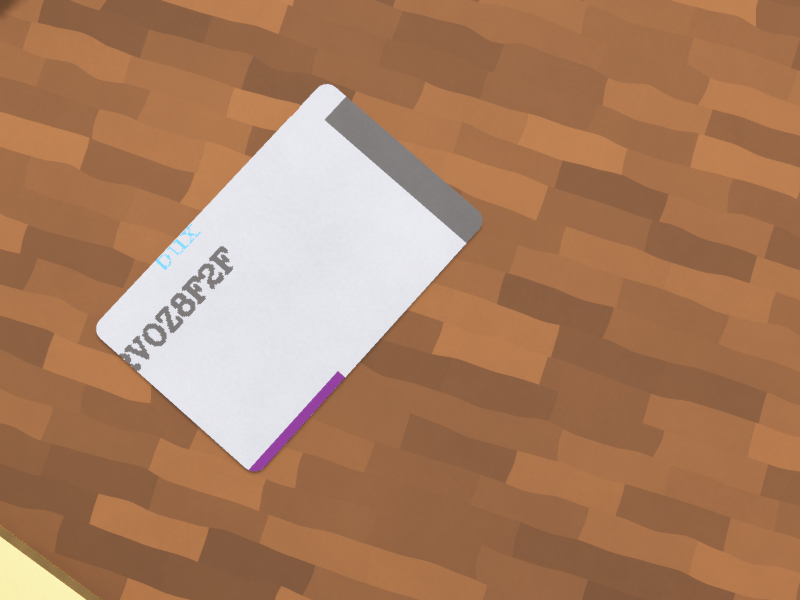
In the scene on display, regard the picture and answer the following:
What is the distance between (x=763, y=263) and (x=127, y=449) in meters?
0.164

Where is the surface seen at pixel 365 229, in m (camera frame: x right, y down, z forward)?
(-0.009, -0.017, 0.499)

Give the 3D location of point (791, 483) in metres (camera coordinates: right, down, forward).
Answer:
(0.096, 0.045, 0.493)

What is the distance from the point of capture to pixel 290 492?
1.594 ft

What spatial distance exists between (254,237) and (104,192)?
3.9cm

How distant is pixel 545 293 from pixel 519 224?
1.9 cm

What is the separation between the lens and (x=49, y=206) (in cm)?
49.6

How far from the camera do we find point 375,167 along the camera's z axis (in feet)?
1.646

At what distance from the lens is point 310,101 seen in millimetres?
504

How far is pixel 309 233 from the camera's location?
0.498 metres

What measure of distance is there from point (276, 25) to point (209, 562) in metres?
0.136

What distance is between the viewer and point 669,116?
20.05 inches

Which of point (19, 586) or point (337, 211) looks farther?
point (337, 211)

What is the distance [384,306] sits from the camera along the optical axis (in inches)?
19.49

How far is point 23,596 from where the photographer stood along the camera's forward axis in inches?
18.34

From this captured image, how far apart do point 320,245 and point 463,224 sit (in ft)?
0.118

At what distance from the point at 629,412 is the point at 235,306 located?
0.328 ft

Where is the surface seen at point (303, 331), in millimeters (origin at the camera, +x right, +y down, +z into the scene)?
(-24, 8, 493)

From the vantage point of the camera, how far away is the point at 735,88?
512 millimetres

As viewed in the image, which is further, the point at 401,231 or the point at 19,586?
the point at 401,231
